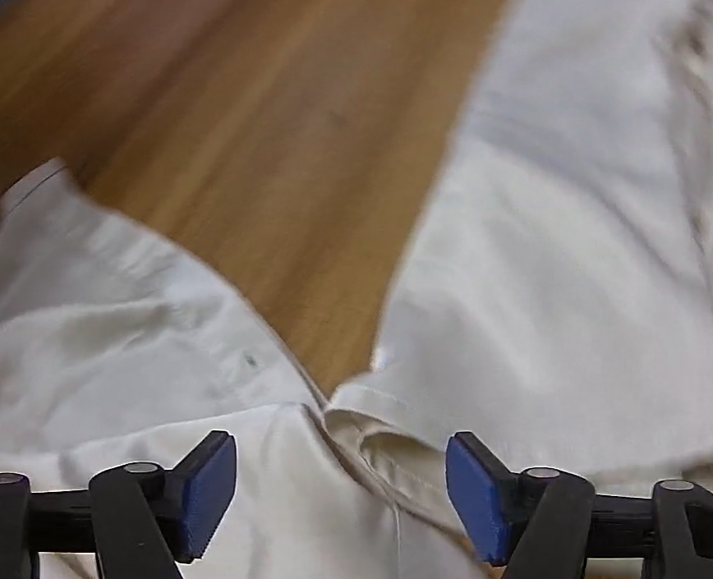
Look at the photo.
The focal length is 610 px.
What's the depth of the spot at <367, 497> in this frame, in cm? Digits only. 20.1
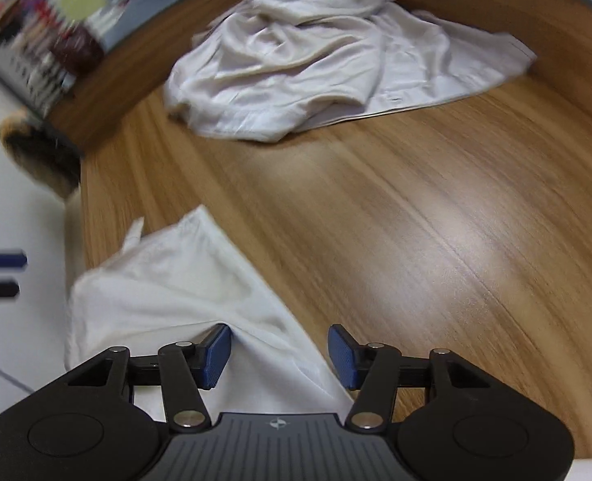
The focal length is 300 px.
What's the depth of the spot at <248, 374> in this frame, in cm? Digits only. 17.3
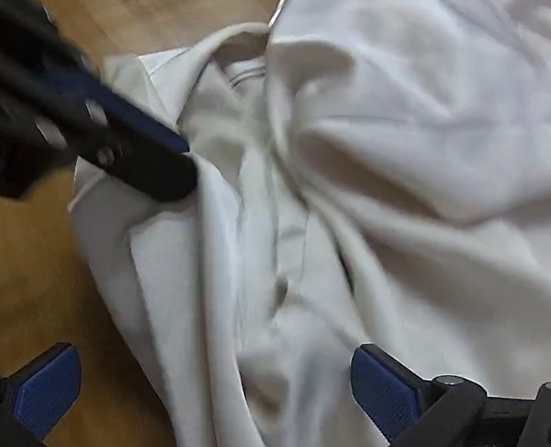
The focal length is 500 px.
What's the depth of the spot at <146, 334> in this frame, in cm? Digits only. 17.2
